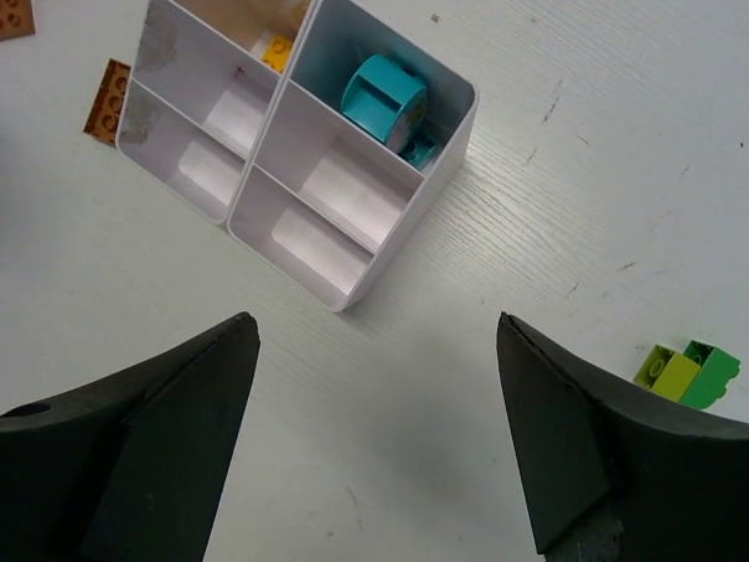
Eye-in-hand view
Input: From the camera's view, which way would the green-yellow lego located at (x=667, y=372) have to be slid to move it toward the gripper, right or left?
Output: left
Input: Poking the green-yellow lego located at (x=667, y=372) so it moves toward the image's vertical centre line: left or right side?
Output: right
